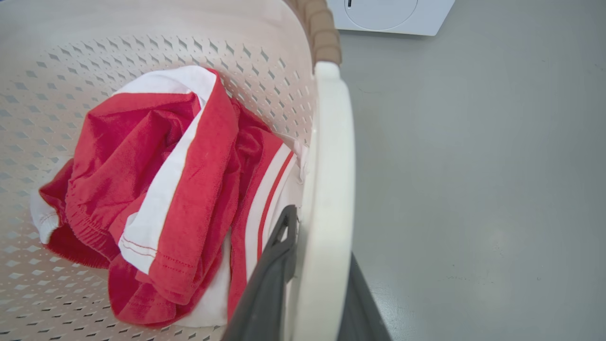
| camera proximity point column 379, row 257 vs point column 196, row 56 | Point column 196, row 56 |
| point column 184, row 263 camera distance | 132 millimeters |
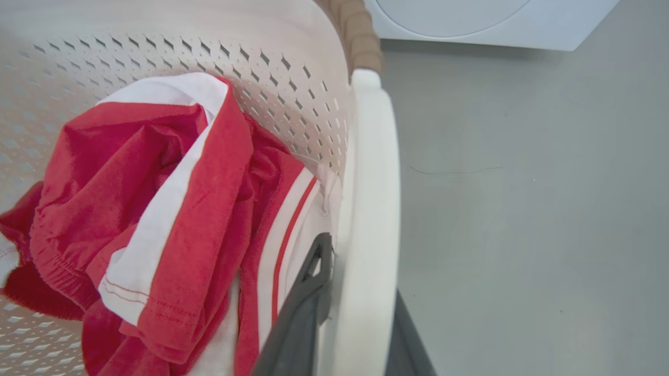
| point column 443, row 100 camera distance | 223 millimeters |
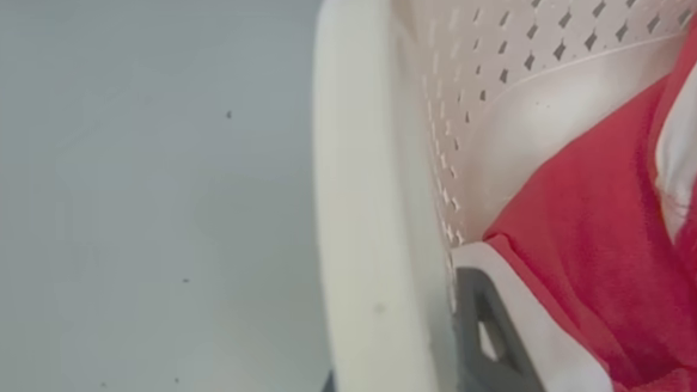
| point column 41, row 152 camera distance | 235 millimeters |
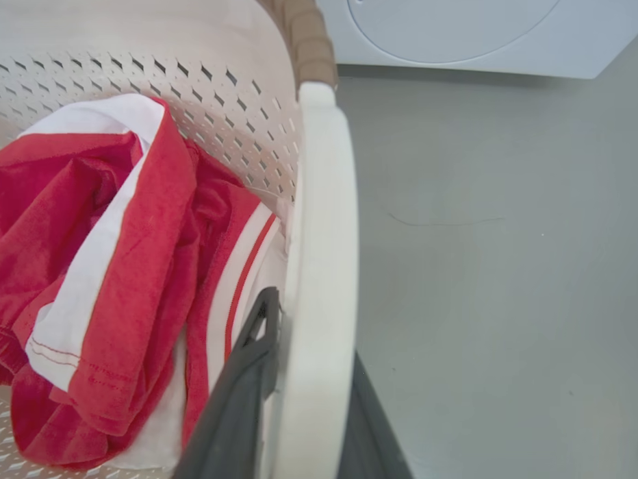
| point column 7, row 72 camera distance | 145 millimeters |
